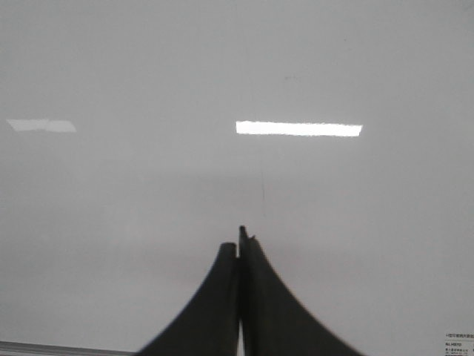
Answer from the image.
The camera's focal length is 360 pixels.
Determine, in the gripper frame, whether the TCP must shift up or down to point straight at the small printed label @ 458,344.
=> Down.
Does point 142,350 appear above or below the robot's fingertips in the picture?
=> Below.
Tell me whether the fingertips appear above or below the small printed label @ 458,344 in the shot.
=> Above.
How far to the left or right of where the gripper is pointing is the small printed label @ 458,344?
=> 18.5 centimetres to the right.
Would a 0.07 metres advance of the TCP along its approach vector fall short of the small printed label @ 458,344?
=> Yes.
